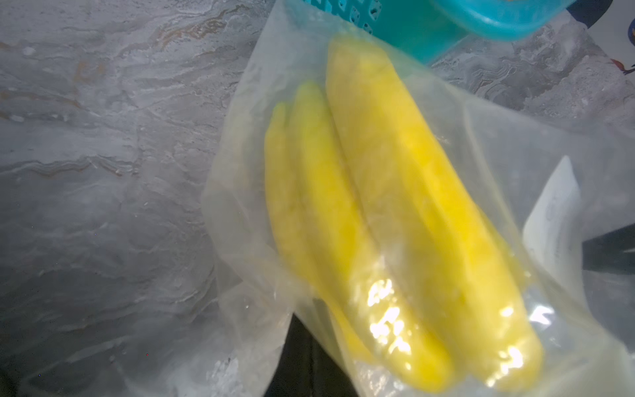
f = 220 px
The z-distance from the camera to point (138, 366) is 10.9 centimeters.
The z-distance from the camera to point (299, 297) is 9.1 centimeters.
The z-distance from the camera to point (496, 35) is 7.1 centimeters.
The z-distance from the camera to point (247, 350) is 12.2 centimeters.
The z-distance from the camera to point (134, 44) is 14.7 centimeters.
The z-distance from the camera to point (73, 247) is 11.3 centimeters.
